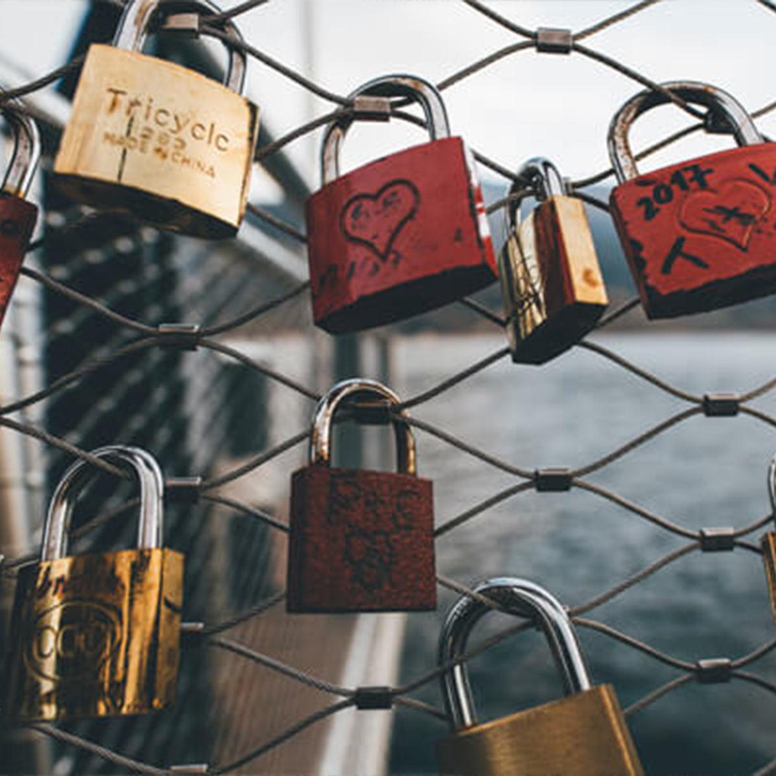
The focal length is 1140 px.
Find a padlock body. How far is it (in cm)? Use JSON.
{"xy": [158, 143], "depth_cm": 23.3}
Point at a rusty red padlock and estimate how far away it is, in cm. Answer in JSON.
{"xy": [397, 224], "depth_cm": 23.9}
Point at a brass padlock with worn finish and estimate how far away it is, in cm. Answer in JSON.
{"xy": [548, 269], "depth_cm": 24.0}
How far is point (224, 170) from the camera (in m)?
0.24
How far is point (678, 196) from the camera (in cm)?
25.0
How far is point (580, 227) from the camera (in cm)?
24.1
